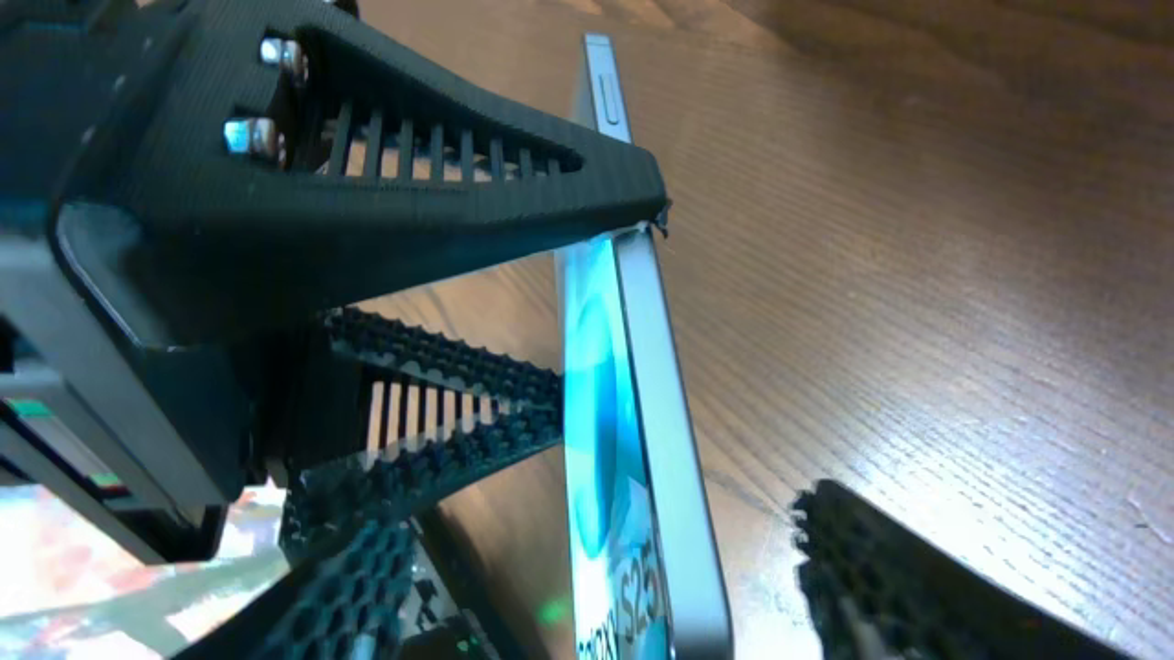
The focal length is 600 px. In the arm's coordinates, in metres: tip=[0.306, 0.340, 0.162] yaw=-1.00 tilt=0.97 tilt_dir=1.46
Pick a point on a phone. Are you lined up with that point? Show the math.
Phone: pixel (646, 565)
Going straight down, the gripper lands at: (605, 540)
Gap right in the picture ≈ 0.023 m
Gap up in the picture ≈ 0.004 m
Picture right, in the arm's axes = (cos(yaw), sin(yaw)) = (cos(-1.00), sin(-1.00)) = (0.540, -0.841)
Picture up, in the arm's axes = (-sin(yaw), cos(yaw)) = (0.841, 0.540)
Move = gap right · picture right + gap up · picture up = 0.023 · (0.540, -0.841) + 0.004 · (0.841, 0.540) = (0.016, -0.017) m
Target = tip + move = (0.306, 0.340) + (0.016, -0.017) = (0.322, 0.323) m
Length of the move = √(0.016² + (-0.017)²) = 0.023 m
Lined up (within 0.02 m)? 0.023 ≥ 0.02, so no
